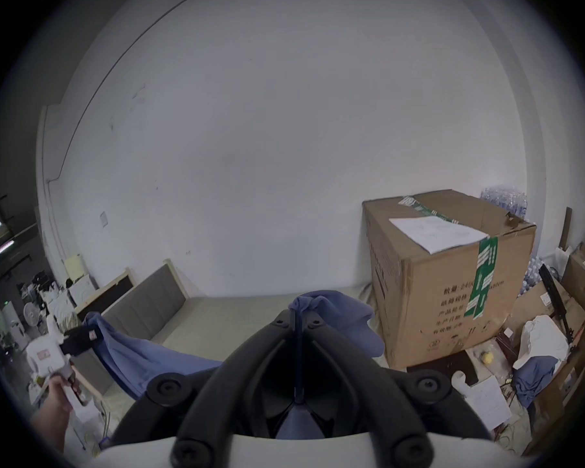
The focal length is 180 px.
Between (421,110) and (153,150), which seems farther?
(153,150)

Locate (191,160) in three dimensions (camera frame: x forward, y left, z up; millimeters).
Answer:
(1007, 645, 469)

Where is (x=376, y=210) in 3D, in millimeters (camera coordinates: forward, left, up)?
(729, -359, 99)

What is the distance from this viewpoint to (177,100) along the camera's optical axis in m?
0.872

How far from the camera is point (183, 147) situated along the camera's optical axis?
0.985 metres

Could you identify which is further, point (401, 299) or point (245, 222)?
point (245, 222)

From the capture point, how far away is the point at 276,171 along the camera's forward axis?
3.099ft

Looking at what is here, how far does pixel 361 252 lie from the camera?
1009mm

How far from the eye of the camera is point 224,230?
1.133 metres

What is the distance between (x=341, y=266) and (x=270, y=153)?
0.759m

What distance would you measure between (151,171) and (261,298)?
1270 mm

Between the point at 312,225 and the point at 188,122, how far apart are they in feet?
3.374

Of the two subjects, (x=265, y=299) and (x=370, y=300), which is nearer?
(x=370, y=300)

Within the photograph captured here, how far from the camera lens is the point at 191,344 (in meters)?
0.861

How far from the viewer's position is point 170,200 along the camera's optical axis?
3.738ft

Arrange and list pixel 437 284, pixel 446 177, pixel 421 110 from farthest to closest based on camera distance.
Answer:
pixel 446 177
pixel 421 110
pixel 437 284

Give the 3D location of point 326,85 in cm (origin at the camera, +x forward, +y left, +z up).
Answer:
(72.6, -16.9, 75.6)

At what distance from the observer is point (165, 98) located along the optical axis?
2.868 feet

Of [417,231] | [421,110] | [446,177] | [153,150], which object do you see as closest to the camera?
[417,231]

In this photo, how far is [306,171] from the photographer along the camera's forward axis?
0.914 m

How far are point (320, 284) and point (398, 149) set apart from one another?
90.5 centimetres

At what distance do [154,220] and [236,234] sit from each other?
0.796m

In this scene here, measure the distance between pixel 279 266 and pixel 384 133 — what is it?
0.971m
